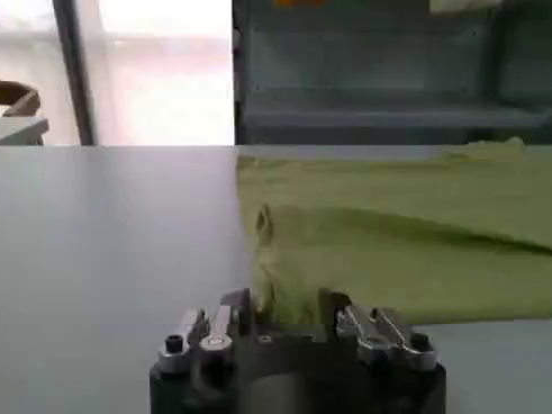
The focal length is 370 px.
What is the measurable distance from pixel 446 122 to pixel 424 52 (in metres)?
0.42

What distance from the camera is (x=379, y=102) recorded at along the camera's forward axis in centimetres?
122.0

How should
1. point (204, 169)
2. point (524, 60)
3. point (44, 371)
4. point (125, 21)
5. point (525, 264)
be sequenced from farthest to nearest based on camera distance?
point (125, 21) → point (524, 60) → point (204, 169) → point (525, 264) → point (44, 371)

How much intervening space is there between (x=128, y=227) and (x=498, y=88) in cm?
149.8

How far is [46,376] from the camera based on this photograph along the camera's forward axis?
0.566 feet

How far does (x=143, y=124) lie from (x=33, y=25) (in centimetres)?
56.0

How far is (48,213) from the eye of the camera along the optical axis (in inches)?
12.95

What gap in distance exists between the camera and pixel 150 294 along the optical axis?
0.760 ft

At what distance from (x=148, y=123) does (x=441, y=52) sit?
3.969 feet

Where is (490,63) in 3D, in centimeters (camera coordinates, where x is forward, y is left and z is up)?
(138.9, -78.9, 52.7)

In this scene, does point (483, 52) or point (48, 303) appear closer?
point (48, 303)

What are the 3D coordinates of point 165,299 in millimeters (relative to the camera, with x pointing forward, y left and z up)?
(227, 68, -58)

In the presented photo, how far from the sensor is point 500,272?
25.9 centimetres

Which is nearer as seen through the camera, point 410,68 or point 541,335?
point 541,335

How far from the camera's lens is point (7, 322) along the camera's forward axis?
0.668 feet

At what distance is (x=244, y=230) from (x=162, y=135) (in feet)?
4.79

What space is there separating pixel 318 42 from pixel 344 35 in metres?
0.09

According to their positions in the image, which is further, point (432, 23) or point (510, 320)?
point (432, 23)

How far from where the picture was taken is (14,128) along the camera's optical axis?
60.6cm

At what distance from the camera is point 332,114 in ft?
3.54

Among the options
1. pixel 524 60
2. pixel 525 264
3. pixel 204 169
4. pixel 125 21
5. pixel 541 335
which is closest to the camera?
pixel 541 335

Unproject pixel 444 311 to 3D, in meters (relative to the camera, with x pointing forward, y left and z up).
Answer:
(0.218, -0.098, -0.061)

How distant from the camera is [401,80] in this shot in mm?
1419
